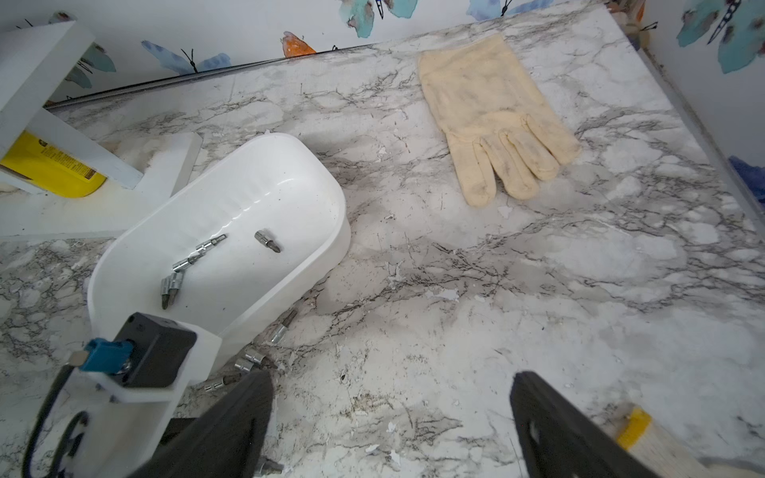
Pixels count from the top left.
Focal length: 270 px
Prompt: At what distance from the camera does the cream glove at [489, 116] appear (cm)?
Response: 33 centimeters

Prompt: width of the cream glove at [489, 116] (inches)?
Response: 5 inches

